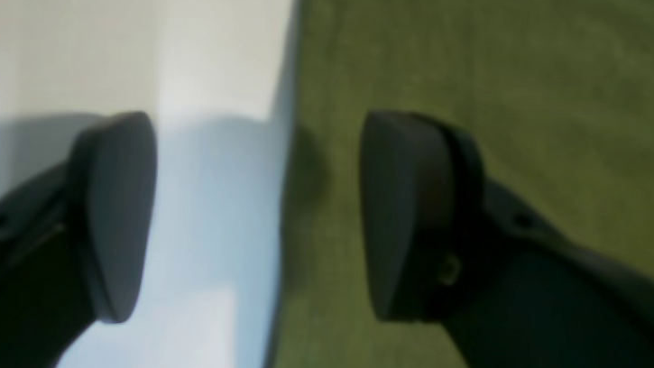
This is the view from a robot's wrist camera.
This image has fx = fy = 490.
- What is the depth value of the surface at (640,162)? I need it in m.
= 0.190
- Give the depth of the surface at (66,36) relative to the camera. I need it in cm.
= 11.4
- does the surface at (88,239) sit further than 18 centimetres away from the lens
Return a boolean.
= False
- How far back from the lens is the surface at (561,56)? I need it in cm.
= 17.8
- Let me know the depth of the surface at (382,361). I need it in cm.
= 14.2
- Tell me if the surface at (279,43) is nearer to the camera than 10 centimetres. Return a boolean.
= False
